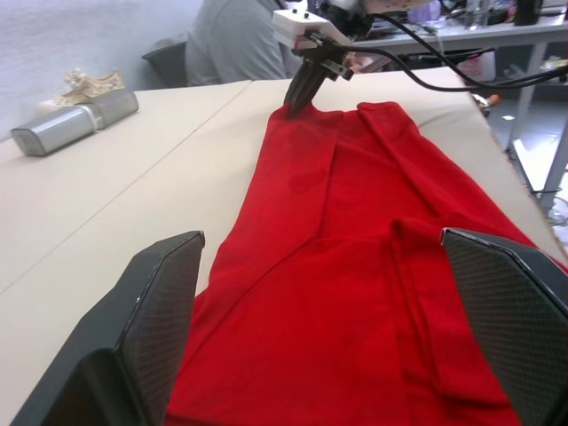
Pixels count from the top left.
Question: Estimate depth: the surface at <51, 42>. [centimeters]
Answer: 66.5 cm

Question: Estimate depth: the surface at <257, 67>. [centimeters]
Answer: 101.3 cm

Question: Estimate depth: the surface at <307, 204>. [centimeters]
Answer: 29.6 cm

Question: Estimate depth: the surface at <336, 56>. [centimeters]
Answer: 40.0 cm

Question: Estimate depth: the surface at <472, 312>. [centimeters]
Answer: 8.7 cm

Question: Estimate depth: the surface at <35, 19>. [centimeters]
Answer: 64.2 cm

